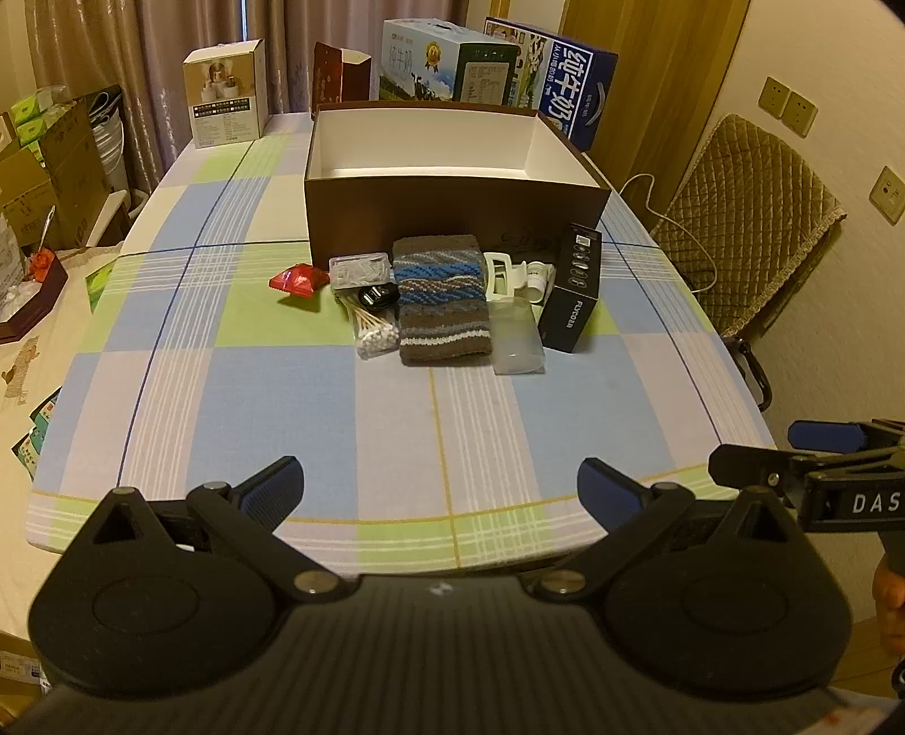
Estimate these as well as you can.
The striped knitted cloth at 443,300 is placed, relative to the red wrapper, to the right in this shot.
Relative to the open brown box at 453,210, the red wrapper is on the left in the image.
